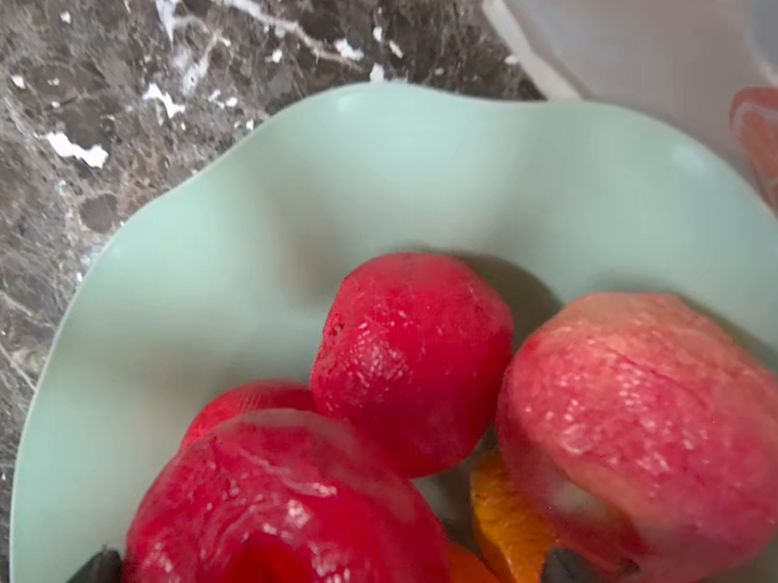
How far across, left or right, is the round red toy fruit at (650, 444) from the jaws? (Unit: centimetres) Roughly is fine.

6 cm to the right, roughly.

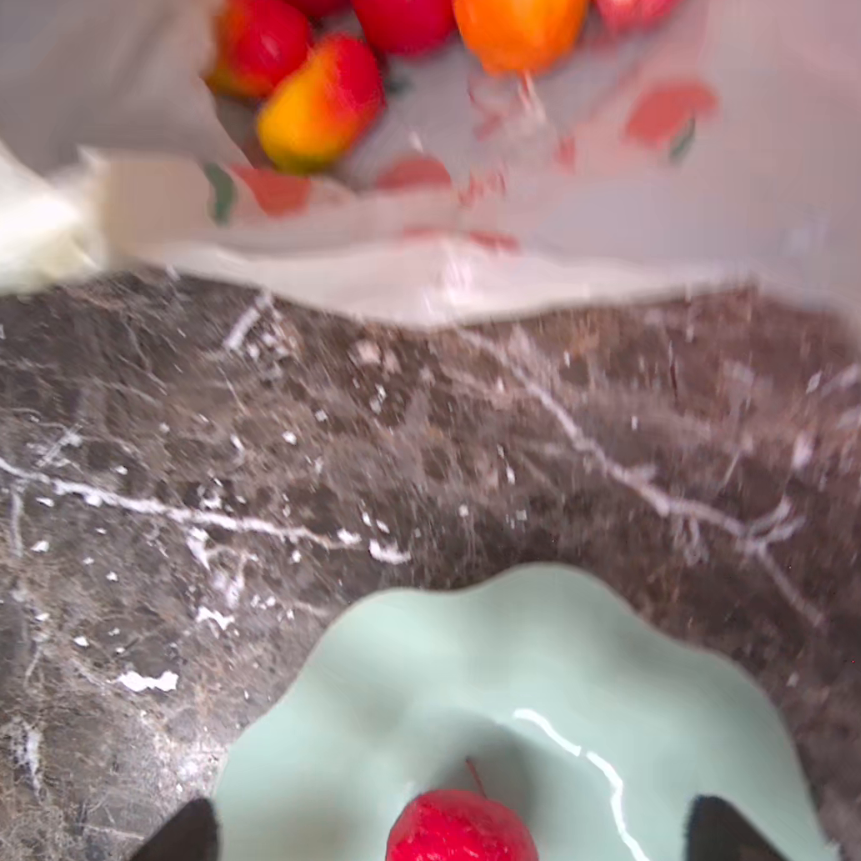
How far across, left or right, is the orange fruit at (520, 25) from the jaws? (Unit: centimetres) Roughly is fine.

3 cm to the right, roughly.

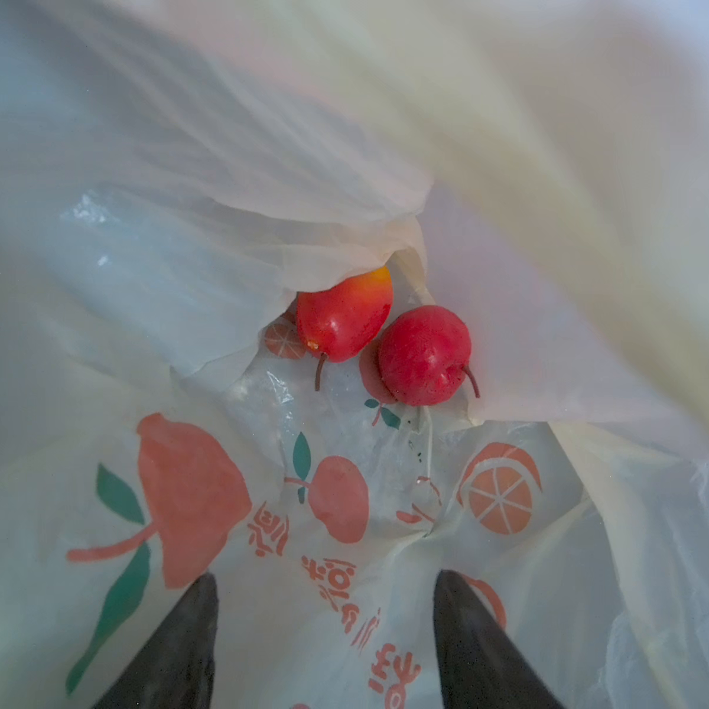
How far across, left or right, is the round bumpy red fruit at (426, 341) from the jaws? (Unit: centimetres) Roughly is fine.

7 cm to the right, roughly.

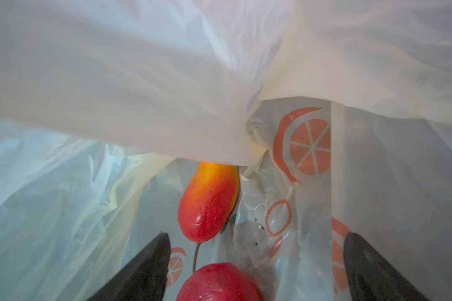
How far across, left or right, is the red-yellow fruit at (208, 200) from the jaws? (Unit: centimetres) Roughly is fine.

5 cm to the left, roughly.

